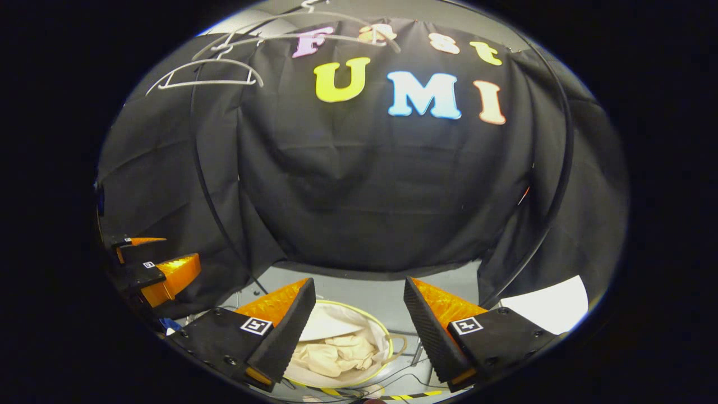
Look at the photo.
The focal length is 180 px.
| the point at (x=313, y=115) compared to the grey floor at (x=359, y=292), nearer | The point at (x=313, y=115). |
| the point at (x=440, y=276) compared to the point at (x=362, y=134), nearer | The point at (x=362, y=134). |
| direct distance the point at (x=378, y=213)–the grey floor at (x=359, y=292) | 48.7 centimetres. |
| lens-to-point at (x=249, y=90) distance | 69.7 centimetres. |
| spatial distance the point at (x=362, y=134) to the point at (x=249, y=90) | 80.6 centimetres. |
| the point at (x=258, y=125) z-depth | 74.9 centimetres. |
| the point at (x=395, y=198) camera distance | 80.4 centimetres. |
| the point at (x=378, y=213) z distance from camera | 83.7 centimetres. |
